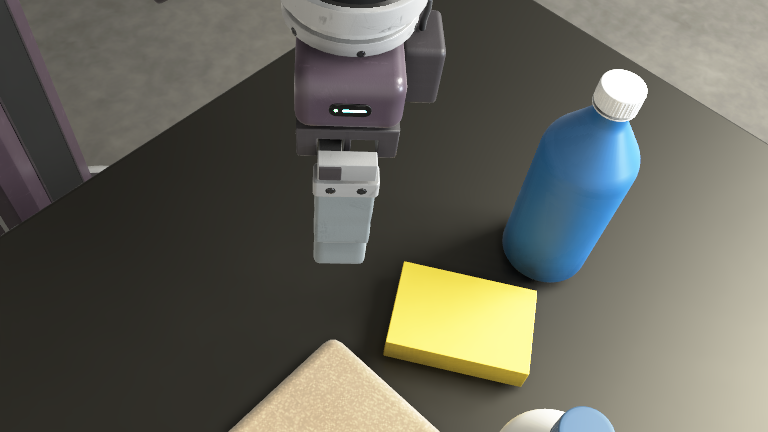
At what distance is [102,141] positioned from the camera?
6.062 ft

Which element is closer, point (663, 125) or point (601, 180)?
point (601, 180)

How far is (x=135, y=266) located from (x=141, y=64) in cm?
151.6

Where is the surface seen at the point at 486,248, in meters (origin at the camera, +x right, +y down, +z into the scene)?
(0.098, 0.031, 0.685)

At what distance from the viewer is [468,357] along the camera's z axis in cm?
59.0

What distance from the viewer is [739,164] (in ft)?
2.536

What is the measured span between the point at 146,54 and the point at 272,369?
5.427 feet

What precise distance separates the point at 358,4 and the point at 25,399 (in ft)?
1.475

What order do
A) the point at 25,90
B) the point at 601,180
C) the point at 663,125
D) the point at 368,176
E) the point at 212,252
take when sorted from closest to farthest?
the point at 368,176 → the point at 601,180 → the point at 212,252 → the point at 663,125 → the point at 25,90

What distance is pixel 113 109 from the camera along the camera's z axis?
6.269 ft

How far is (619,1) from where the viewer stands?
2.346 m

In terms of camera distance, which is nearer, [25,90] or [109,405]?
[109,405]

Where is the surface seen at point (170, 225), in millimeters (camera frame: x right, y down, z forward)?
(-199, 9, 670)

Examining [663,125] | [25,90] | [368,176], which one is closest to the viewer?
[368,176]

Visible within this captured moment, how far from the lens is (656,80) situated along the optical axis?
32.92 inches

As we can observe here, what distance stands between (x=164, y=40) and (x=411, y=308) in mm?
1705

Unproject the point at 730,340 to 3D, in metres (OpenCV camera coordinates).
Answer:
(0.314, 0.113, 0.651)

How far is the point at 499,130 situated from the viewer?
0.772m

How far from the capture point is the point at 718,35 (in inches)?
90.20

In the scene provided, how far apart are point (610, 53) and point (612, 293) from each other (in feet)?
1.082

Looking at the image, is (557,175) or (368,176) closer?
(368,176)

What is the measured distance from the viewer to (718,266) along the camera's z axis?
2.283 feet

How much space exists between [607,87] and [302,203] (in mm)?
313
